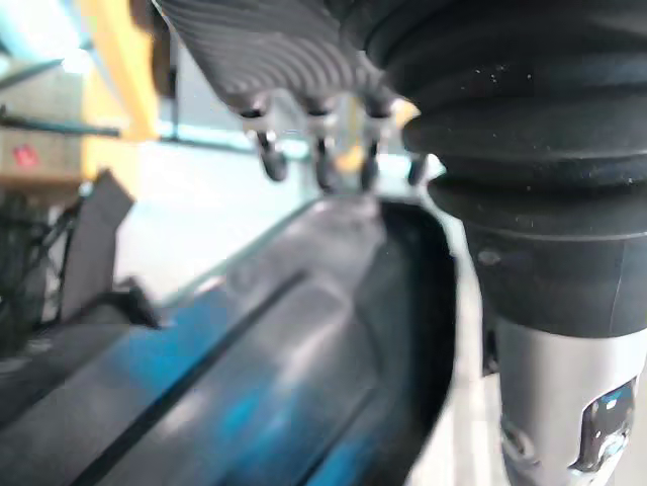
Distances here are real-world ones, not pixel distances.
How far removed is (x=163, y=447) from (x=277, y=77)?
159mm

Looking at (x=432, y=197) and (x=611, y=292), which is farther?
(x=432, y=197)

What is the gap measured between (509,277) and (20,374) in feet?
0.601

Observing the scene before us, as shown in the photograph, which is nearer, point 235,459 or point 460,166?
point 460,166

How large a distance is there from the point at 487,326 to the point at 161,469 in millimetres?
150

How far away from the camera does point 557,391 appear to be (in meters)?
0.073

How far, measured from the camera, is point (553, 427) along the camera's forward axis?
3.06 inches

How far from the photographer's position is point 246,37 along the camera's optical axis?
0.244 ft

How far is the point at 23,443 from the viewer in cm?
12.0

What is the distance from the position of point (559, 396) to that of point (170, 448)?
15.4 cm

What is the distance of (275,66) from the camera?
85 mm

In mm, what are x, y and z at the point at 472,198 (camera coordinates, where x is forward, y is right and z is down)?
(68, 31, -12)

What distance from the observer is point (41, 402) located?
0.124m

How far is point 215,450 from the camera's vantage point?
0.483 ft

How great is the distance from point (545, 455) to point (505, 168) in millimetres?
77

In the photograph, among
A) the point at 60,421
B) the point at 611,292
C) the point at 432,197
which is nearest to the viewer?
the point at 611,292

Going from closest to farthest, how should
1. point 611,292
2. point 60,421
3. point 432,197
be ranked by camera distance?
point 611,292
point 432,197
point 60,421

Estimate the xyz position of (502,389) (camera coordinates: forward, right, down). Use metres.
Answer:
(0.086, 0.048, 0.038)

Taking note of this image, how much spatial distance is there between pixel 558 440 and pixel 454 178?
7.2 cm

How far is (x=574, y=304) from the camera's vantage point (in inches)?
2.56

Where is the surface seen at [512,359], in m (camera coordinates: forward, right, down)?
(0.080, 0.046, 0.028)

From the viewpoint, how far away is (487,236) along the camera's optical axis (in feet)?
0.235
